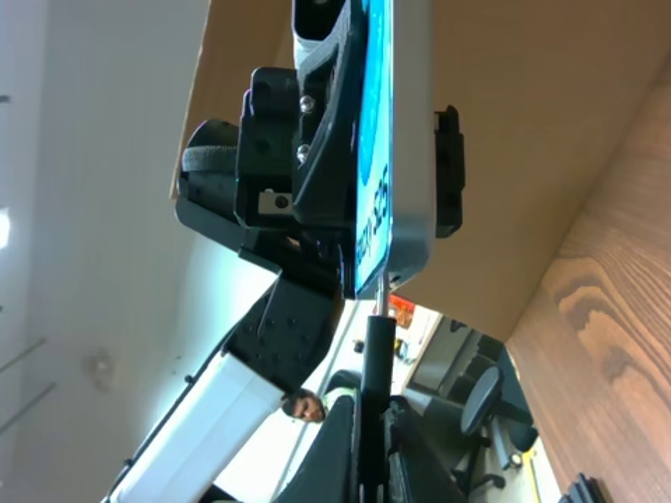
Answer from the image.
<question>How far away does the black plug at (375, 350) sit from the point where this was shot (meters)? Digits only.</question>
<answer>0.09</answer>
<question>camera-to-spot at (127, 108) minus camera-to-spot at (470, 239) (meters)? Digits only.</question>
<answer>1.44</answer>
<question>For this image, determine the depth of the spot at (485, 159). Report lengths in meters. Digits only.</question>
<answer>0.74</answer>
<question>From the camera's point of view, is the spot at (120, 333) more than 2m away?</question>
<answer>Yes.</answer>
<question>What distance separates the spot at (113, 362) from the camera (meters)? Digits only.</question>
<answer>2.65</answer>
